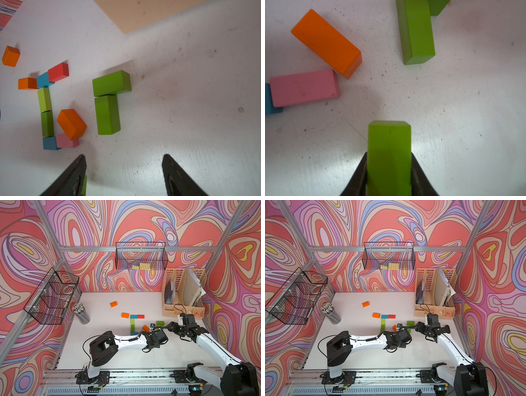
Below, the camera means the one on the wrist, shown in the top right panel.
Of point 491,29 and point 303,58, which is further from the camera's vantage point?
point 491,29

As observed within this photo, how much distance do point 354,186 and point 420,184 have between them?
3.7cm

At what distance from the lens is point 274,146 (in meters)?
0.110

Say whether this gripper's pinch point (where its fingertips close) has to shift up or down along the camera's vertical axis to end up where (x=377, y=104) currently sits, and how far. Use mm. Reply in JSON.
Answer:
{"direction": "up", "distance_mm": 42}

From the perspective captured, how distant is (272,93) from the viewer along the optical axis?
0.098 meters

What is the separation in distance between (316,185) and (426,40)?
19.9 centimetres

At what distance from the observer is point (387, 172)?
0.075 m

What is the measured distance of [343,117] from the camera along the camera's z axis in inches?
5.04

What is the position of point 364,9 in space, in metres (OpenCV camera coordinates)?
(-0.040, -0.106, 0.135)

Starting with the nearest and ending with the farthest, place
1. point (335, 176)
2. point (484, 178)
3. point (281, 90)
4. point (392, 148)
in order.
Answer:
point (392, 148) < point (281, 90) < point (335, 176) < point (484, 178)

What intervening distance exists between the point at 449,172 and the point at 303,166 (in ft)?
0.615

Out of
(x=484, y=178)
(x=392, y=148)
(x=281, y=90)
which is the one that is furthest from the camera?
(x=484, y=178)

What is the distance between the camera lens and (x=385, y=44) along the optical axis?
0.141 m

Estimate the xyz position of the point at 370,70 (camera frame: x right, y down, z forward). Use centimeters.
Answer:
(-3.2, -3.3, 13.6)

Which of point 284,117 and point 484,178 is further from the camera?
point 484,178

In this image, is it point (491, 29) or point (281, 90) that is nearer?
point (281, 90)

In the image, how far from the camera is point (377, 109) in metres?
0.138

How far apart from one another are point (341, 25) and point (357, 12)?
26 mm

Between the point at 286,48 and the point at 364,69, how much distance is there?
8.9cm

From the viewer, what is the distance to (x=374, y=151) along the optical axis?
0.075 meters

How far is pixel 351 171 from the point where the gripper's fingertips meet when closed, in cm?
6.7

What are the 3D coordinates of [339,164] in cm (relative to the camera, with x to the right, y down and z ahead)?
(-6.7, 7.4, 12.7)

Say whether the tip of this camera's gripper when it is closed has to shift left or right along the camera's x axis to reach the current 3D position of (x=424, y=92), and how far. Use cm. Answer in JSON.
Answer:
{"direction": "right", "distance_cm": 4.7}

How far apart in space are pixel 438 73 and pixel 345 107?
133 millimetres

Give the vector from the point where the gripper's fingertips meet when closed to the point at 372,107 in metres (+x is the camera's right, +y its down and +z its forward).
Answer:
(-0.022, -0.038, 0.041)

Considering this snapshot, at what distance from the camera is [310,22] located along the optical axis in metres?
0.096

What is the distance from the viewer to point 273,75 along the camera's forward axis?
0.110 meters
